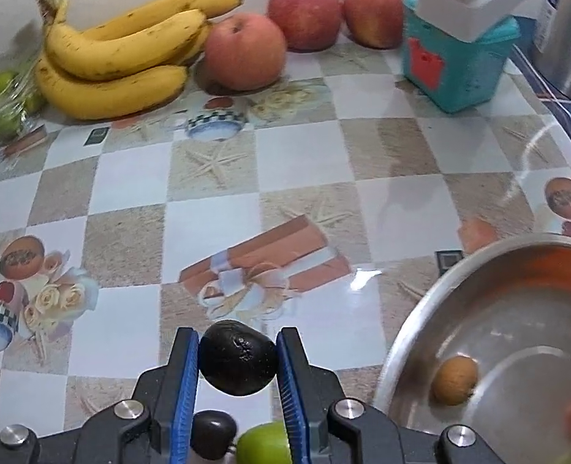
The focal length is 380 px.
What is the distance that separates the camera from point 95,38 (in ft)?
0.976

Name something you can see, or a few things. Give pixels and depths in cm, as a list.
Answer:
- steel bowl (437,312): 18.0 cm
- green fruit (266,456): 14.9 cm
- brown fruit (454,379): 16.7 cm

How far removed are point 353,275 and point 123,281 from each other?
150 mm

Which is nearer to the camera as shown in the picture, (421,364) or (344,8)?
(421,364)

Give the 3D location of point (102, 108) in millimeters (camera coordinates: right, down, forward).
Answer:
(-165, -116, 303)

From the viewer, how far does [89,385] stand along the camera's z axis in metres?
0.199

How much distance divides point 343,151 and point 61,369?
0.251m

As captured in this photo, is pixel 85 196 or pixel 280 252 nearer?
pixel 280 252

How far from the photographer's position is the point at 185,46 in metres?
0.301

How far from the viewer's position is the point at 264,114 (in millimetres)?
297

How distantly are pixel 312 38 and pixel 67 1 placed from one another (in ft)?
0.837

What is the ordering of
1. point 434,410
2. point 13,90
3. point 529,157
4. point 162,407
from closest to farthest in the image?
point 162,407
point 434,410
point 529,157
point 13,90

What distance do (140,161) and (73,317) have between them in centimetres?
13.3

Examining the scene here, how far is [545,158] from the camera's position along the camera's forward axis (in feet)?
0.847

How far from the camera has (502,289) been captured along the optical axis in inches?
7.84

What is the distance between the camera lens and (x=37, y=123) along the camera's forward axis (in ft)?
1.115

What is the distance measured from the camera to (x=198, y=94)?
0.324 metres

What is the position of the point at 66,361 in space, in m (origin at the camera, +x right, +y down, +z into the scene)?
(-0.143, 0.086, 0.207)
